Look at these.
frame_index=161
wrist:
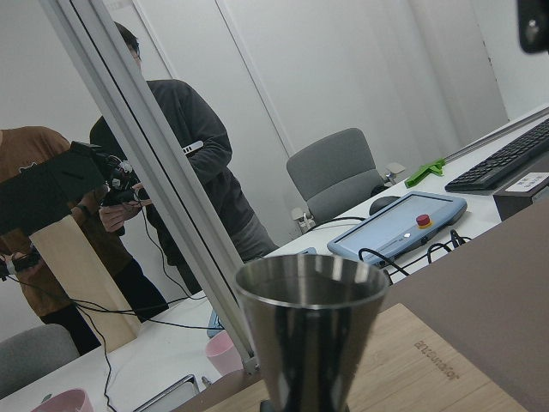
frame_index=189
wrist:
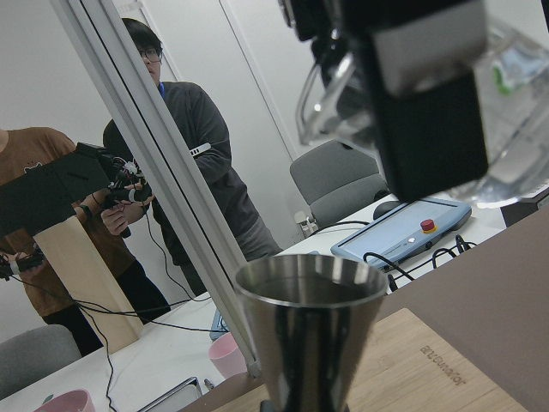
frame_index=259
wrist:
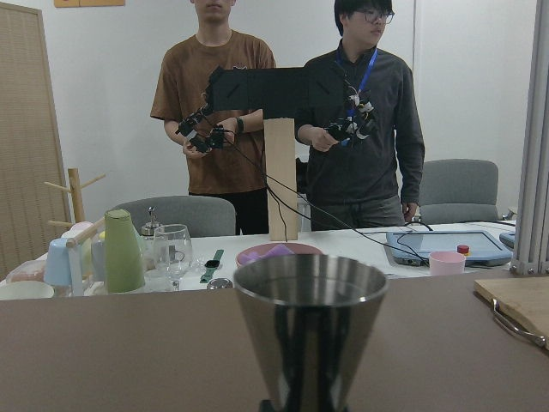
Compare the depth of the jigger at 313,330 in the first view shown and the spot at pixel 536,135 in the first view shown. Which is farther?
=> The spot at pixel 536,135 in the first view shown
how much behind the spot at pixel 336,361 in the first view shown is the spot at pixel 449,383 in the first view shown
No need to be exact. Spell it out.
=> Twenty-four centimetres
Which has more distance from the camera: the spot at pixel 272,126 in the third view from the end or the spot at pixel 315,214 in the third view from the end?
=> The spot at pixel 272,126 in the third view from the end
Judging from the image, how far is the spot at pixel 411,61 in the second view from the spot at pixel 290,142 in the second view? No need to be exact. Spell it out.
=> Two hundred forty-four centimetres
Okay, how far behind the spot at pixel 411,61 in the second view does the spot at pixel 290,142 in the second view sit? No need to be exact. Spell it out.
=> Two hundred forty-one centimetres
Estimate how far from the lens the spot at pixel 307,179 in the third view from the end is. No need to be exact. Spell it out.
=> Two hundred twelve centimetres
